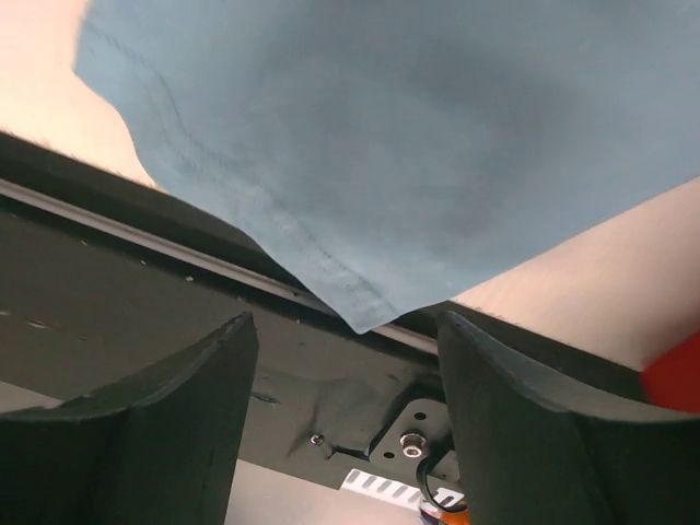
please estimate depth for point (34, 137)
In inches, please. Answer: 6.4 in
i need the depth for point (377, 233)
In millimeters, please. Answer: 168 mm
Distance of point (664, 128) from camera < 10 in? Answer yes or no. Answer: yes
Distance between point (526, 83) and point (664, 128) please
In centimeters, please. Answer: 4.6 cm
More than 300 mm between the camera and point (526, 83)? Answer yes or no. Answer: no
